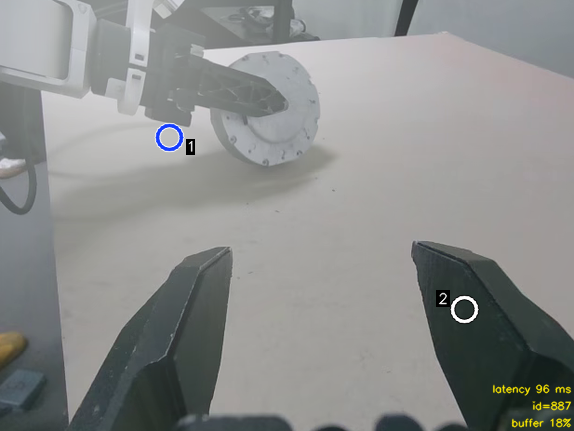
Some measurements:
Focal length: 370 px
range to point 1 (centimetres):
33.7
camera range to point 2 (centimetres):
7.6
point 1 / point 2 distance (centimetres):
31.2
